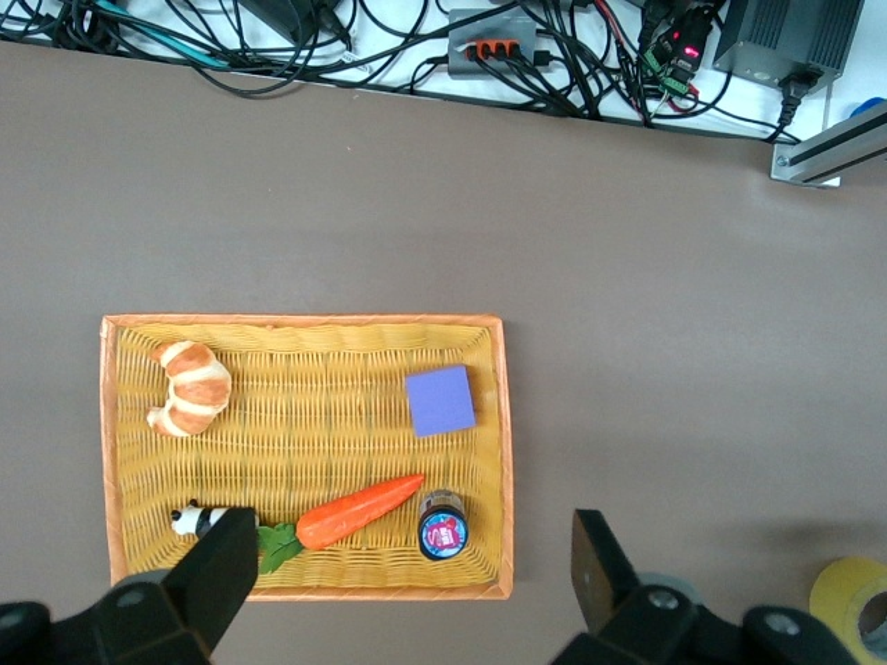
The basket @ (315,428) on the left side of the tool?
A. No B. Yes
B
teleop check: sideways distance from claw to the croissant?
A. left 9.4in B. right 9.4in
A
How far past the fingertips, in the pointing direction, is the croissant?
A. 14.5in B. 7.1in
A
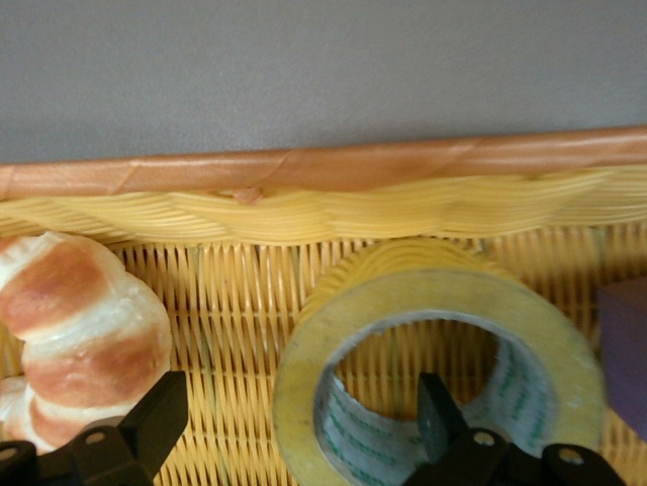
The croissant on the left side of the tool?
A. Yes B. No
A
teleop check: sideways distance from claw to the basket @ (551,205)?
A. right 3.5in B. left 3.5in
A
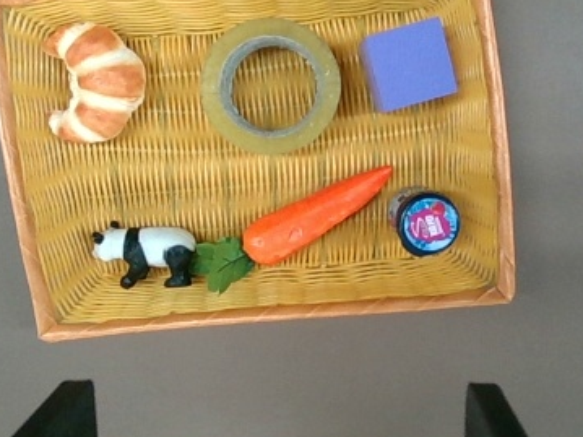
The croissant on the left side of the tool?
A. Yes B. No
A
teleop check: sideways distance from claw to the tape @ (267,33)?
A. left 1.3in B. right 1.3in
A
